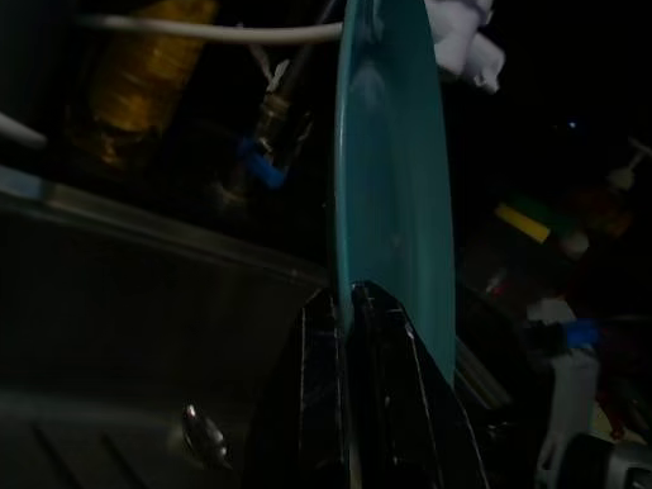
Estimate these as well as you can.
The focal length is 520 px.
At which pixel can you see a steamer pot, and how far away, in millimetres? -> Steamer pot not visible.
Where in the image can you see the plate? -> (393, 185)
